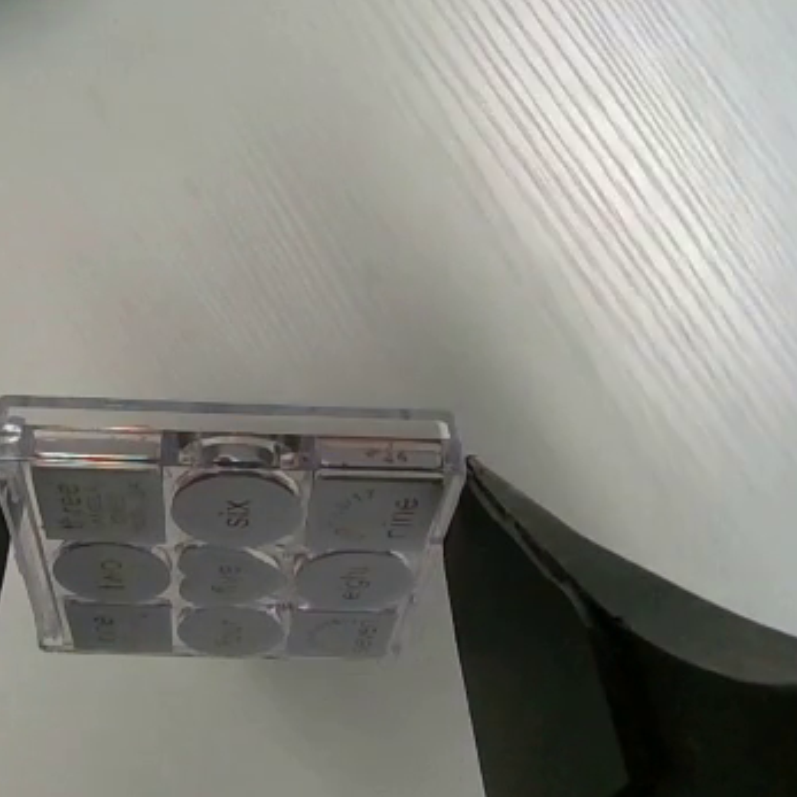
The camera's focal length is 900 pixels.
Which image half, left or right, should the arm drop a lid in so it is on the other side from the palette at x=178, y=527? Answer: Right.
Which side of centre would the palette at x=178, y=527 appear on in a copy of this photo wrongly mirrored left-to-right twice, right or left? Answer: Left.
